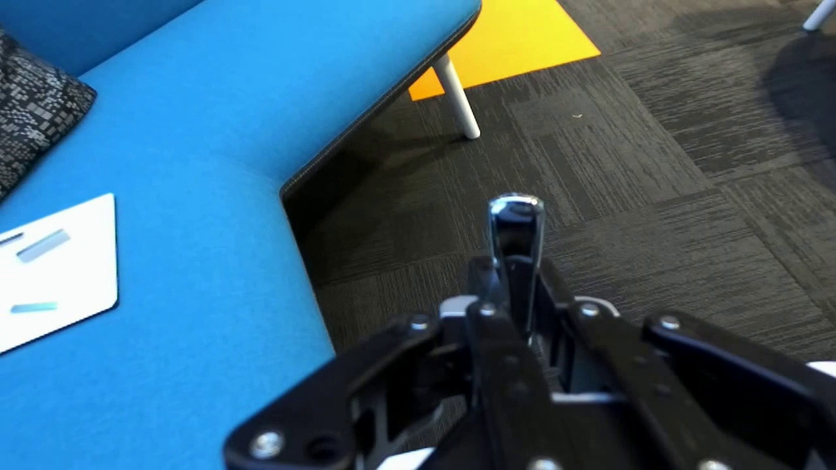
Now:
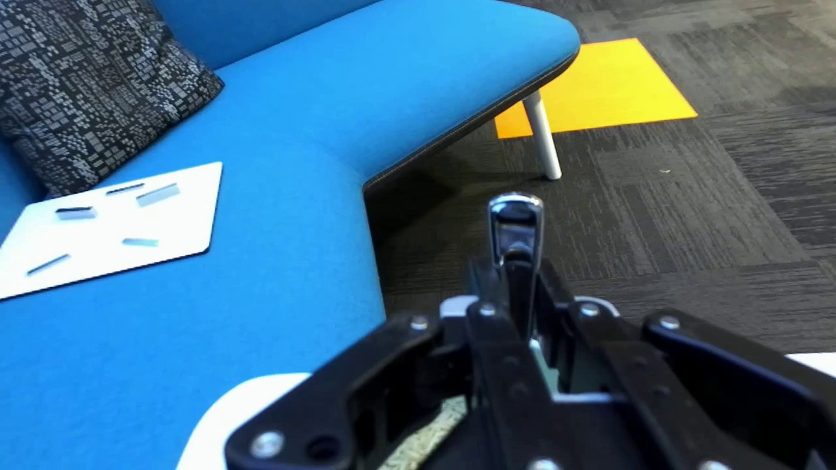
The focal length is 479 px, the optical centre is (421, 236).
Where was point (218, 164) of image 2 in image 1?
[109, 197]
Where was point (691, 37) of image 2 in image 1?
out of view
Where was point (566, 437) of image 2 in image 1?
on the gripper
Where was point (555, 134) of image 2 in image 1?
[468, 90]
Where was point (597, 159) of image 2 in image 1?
[512, 111]
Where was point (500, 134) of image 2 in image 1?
[414, 96]
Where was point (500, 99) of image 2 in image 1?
[409, 72]
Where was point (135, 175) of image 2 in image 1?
[10, 224]
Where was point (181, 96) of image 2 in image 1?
[46, 118]
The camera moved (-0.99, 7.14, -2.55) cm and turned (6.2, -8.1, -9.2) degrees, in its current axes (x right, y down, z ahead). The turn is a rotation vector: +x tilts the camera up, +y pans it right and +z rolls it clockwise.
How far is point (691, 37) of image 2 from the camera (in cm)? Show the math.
Match in image 1: out of view, so can't triangulate
Estimated depth ~ 188.0 cm
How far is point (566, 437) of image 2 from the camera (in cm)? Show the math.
Match in image 1: it moves with the camera, so can't triangulate
Estimated depth ~ 7.5 cm
